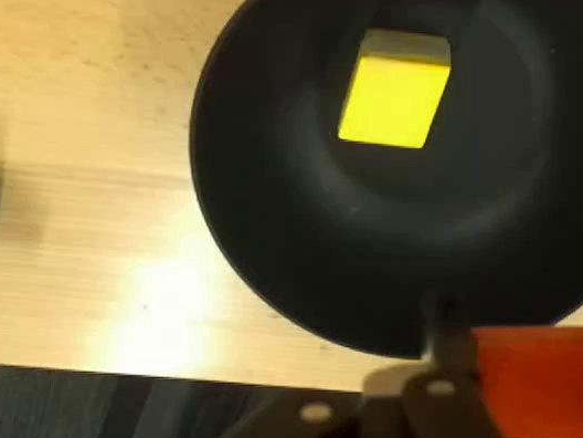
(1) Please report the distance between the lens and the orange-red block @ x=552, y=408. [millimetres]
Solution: 147 mm.
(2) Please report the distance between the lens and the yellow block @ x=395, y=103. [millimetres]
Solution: 301 mm.
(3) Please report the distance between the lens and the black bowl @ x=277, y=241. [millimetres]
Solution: 339 mm.
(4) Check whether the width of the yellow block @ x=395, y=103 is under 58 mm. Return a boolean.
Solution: True
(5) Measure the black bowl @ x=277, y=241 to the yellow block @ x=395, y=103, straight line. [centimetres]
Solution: 7.8 cm.
